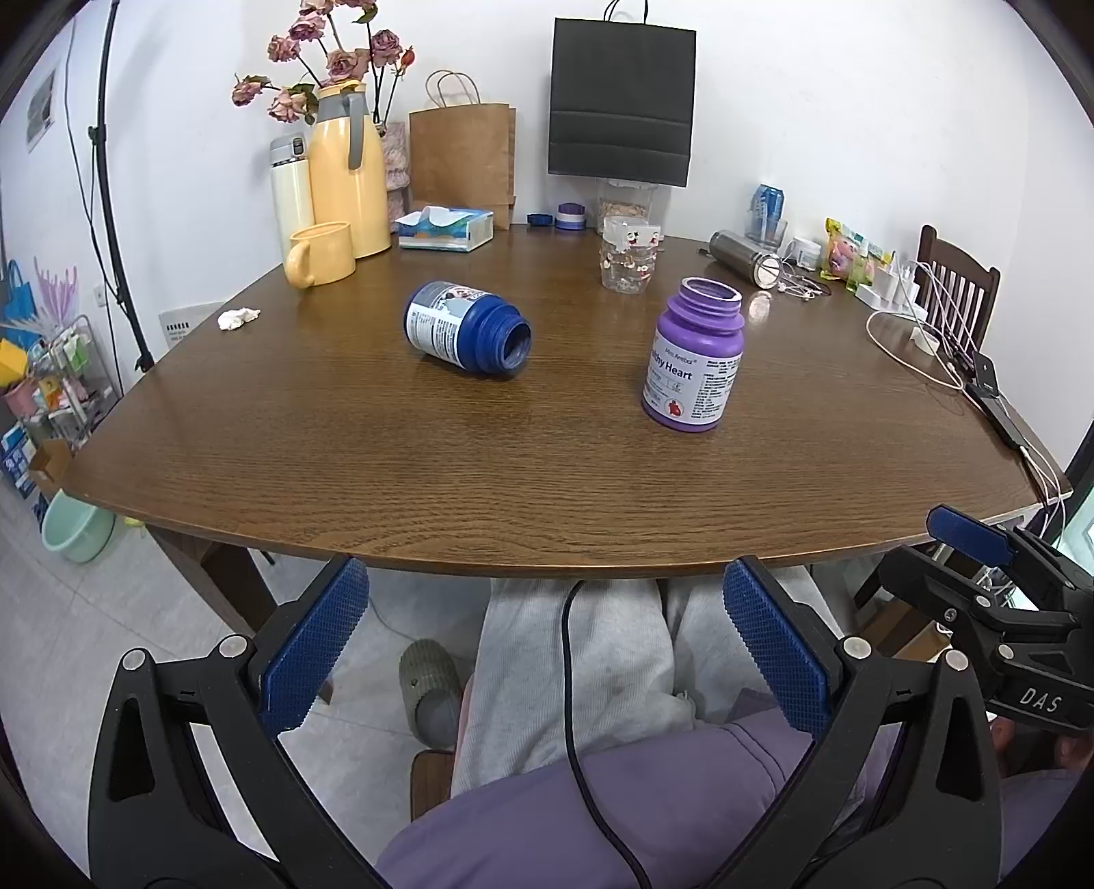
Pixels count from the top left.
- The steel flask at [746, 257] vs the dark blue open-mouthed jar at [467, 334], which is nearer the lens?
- The dark blue open-mouthed jar
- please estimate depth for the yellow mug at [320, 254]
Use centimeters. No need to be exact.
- About 48 cm
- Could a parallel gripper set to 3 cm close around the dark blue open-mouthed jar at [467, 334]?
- No
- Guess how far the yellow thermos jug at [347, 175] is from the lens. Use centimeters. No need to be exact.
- About 50 cm
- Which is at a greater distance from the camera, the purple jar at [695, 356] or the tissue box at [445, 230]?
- The tissue box
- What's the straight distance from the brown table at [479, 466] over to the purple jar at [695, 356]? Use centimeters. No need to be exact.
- About 15 cm
